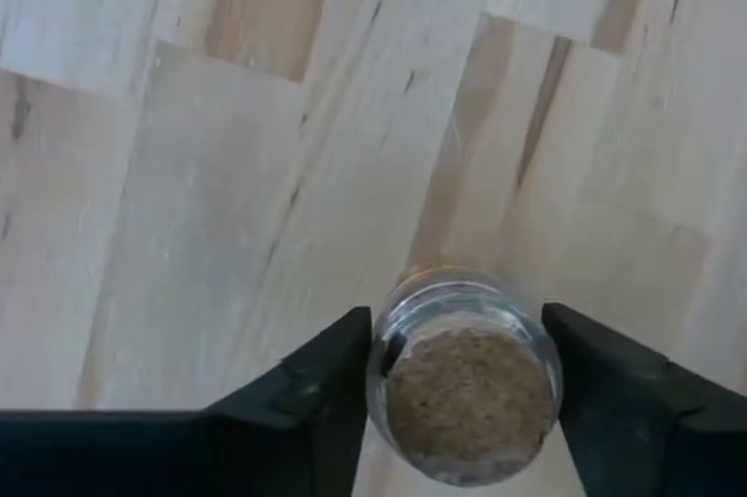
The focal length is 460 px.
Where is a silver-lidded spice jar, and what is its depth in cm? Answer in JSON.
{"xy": [464, 380], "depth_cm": 8.0}
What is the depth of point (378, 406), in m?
0.08
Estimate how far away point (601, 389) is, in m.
0.08
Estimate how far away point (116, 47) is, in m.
0.13
